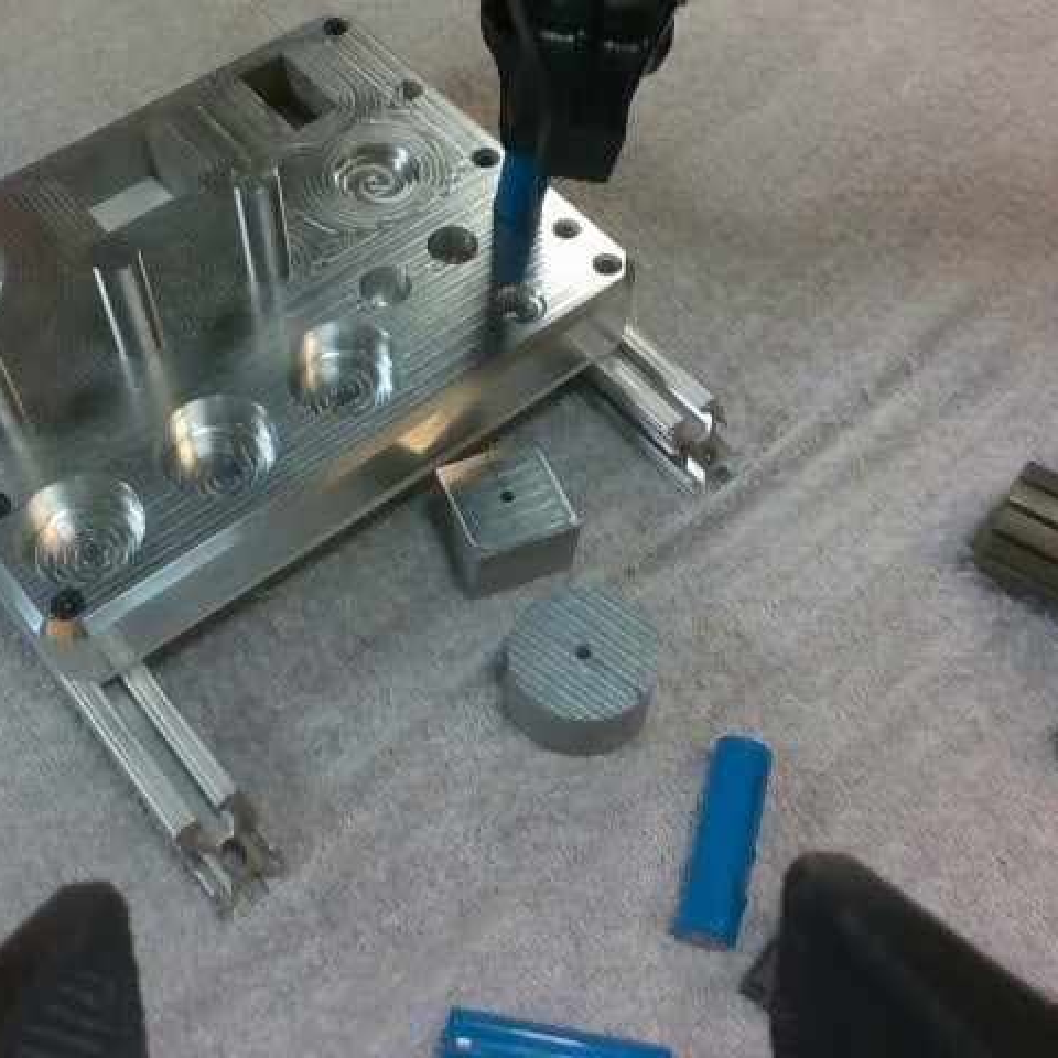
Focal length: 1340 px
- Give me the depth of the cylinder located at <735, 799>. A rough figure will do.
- 42 centimeters.
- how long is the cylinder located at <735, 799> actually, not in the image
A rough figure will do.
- 7 centimeters.
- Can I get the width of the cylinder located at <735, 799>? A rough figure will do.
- 2 centimeters.
